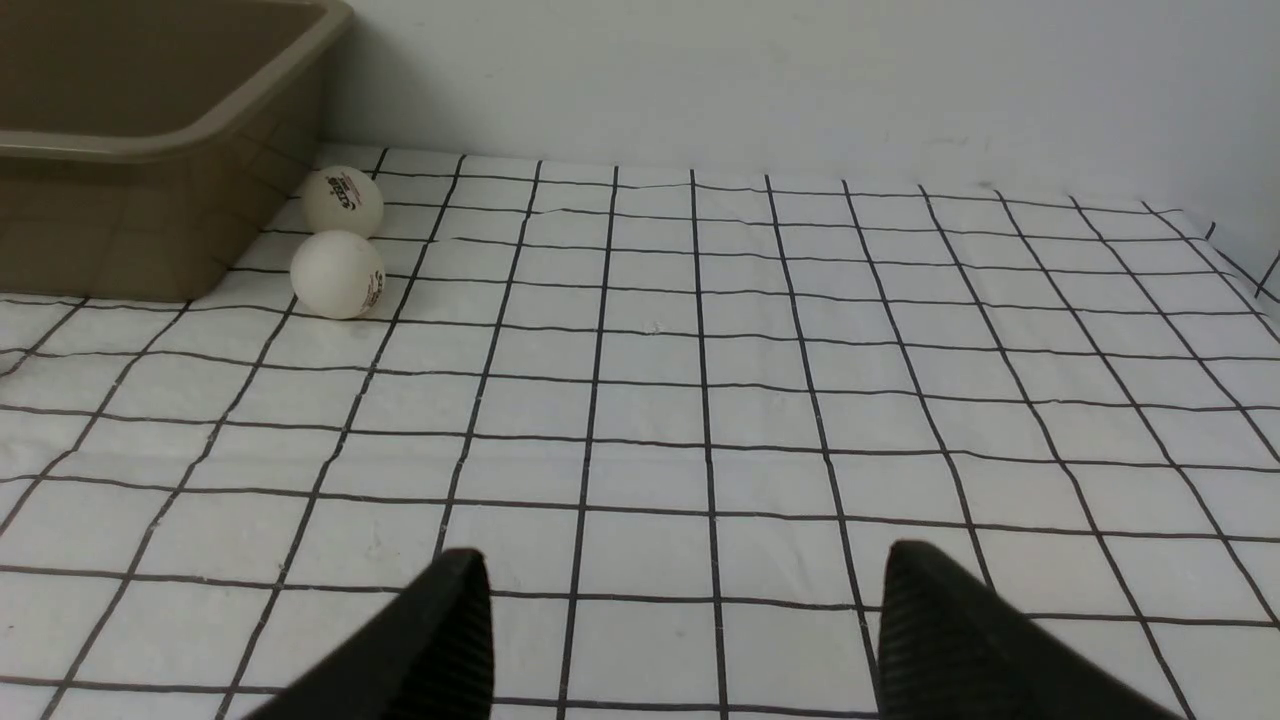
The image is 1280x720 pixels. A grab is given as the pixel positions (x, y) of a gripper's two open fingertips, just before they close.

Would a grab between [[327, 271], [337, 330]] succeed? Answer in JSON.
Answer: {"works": true}

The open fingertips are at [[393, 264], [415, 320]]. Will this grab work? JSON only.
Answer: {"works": false, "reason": "slips"}

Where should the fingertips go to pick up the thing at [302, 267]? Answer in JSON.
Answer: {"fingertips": [[309, 341], [399, 265]]}

